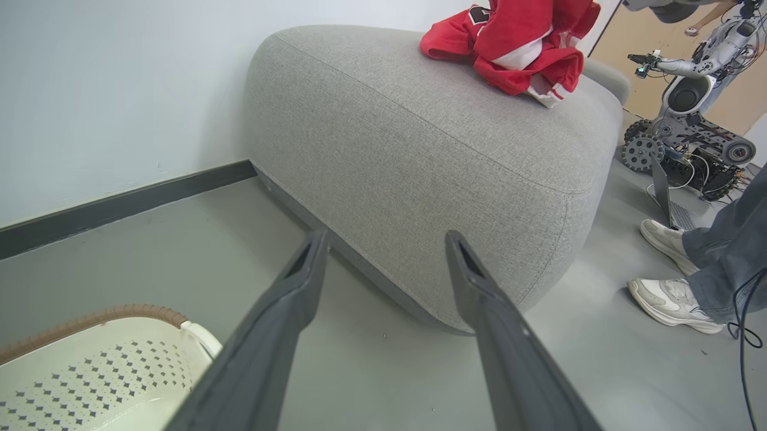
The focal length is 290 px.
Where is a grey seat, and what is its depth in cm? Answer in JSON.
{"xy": [420, 144], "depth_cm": 33.3}
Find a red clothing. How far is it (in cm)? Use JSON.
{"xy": [509, 41], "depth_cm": 35.6}
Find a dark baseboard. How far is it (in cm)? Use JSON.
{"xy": [119, 207], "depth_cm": 48.1}
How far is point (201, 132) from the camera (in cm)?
52.2
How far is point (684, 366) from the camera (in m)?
0.601
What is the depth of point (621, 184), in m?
1.245
